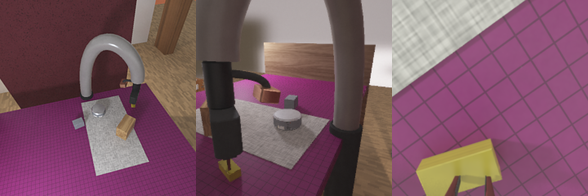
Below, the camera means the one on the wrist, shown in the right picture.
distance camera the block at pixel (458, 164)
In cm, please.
The block at pixel (458, 164) lies at roughly 13.0 centimetres from the camera.
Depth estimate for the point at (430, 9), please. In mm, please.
The point at (430, 9) is at a depth of 128 millimetres.
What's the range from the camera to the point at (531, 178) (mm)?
The camera is separated from the point at (531, 178) by 154 millimetres.
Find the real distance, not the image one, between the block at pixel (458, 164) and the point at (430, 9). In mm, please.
In the real scene, the block at pixel (458, 164) and the point at (430, 9) are separated by 93 millimetres, point to point.
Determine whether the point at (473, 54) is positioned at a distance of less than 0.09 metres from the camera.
no
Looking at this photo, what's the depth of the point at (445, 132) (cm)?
Looking through the camera, the point at (445, 132) is about 14.4 centimetres away.
